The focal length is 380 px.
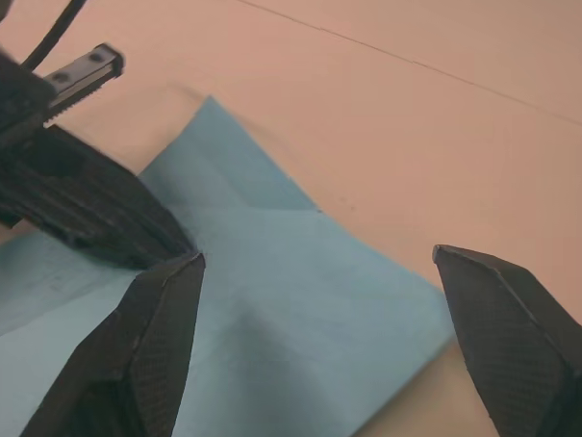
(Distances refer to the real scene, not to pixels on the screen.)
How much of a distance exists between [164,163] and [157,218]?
0.050 m

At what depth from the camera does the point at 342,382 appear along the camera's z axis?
104 mm

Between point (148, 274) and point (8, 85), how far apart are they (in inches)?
3.91

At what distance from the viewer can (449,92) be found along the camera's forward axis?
20.5cm

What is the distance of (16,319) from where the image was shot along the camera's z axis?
13.3 centimetres

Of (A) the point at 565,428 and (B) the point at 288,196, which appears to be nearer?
(A) the point at 565,428

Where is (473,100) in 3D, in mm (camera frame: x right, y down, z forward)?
(98, -63, 200)

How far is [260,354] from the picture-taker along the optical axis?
0.113 meters

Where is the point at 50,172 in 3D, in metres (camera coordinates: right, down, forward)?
(-0.083, -0.016, 0.128)

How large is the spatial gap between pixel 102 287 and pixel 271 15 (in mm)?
235

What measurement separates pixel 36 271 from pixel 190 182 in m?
0.069

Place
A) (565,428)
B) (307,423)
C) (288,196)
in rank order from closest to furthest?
1. (565,428)
2. (307,423)
3. (288,196)

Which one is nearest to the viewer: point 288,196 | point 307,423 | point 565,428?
point 565,428

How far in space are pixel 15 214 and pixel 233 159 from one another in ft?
0.289

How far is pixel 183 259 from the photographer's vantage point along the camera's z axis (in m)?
0.096

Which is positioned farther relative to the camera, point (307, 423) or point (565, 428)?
point (307, 423)

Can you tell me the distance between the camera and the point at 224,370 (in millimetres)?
112

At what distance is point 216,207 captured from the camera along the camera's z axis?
156 millimetres

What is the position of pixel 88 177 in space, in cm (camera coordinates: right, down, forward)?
(-7.1, -1.4, 13.0)

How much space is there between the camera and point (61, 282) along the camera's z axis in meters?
0.141

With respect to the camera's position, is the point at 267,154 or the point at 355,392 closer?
the point at 355,392

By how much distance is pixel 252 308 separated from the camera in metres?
0.123
